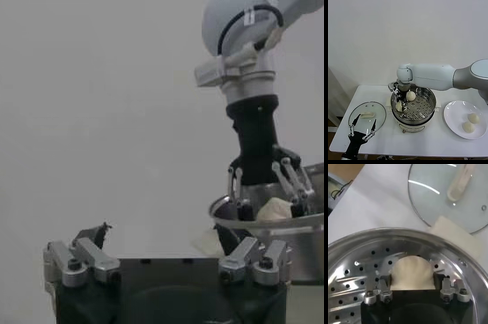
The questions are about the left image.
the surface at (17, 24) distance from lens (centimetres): 64.1
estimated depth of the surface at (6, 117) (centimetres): 63.9
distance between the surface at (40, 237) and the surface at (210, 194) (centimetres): 41.8
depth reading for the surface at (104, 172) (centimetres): 67.9
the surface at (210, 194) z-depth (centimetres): 72.1
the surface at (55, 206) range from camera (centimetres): 66.0
